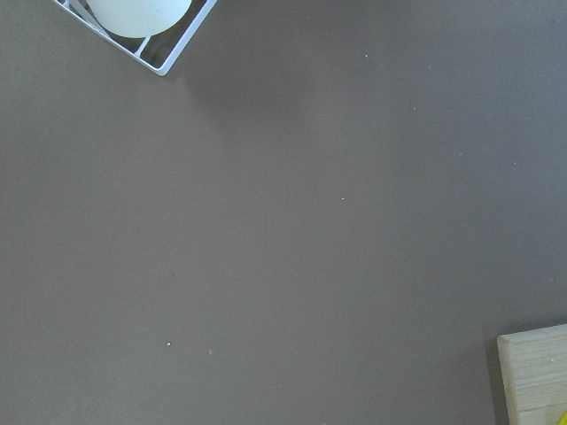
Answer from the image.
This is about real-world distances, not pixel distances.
how far the spot at (136,398) from the spot at (371,184)
Roughly is fine. Spell it out.
Answer:
two hundred eighty-eight millimetres
how far the spot at (113,150) from the spot at (157,102)
Roughly is fine. Spell it out.
Answer:
fifty-nine millimetres
how far the spot at (514,397) from the spot at (51,304)
Roughly is fine. Spell it out.
Answer:
four hundred twenty-one millimetres
